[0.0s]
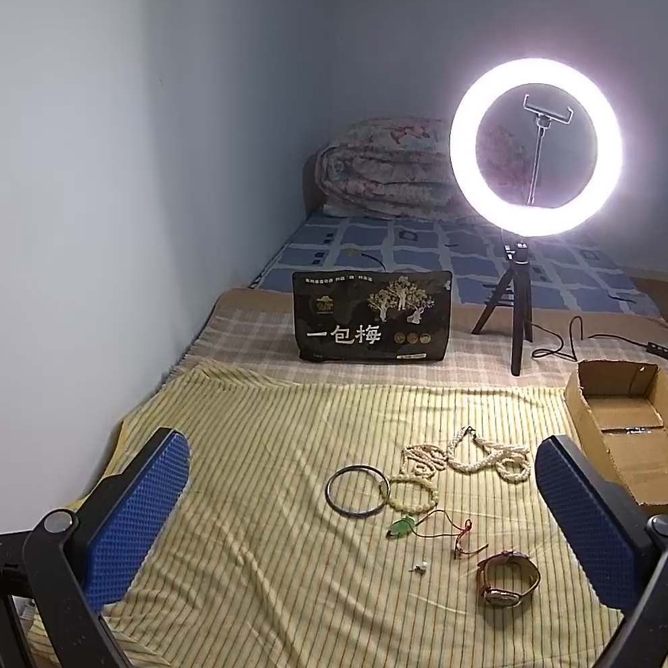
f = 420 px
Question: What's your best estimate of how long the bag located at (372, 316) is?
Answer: 240 mm

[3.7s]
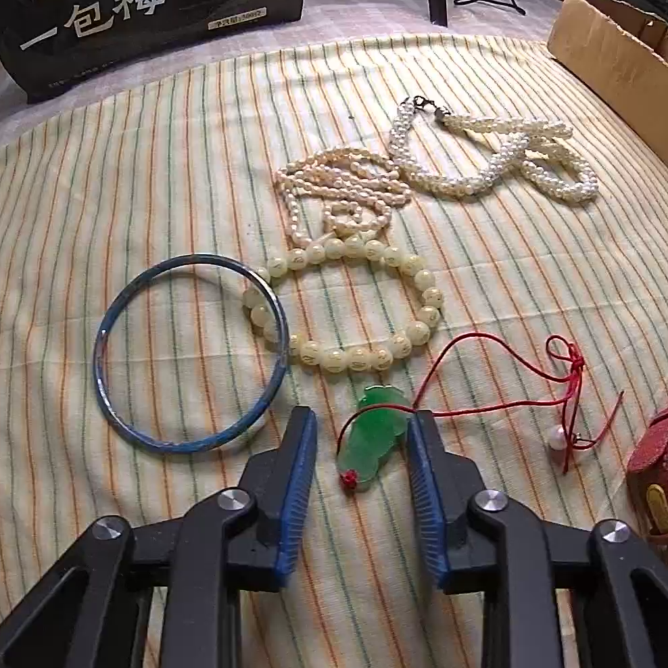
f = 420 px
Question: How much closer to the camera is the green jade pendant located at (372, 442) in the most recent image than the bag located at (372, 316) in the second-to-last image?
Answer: 512 mm

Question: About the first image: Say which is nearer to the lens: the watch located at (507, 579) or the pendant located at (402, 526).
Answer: the watch

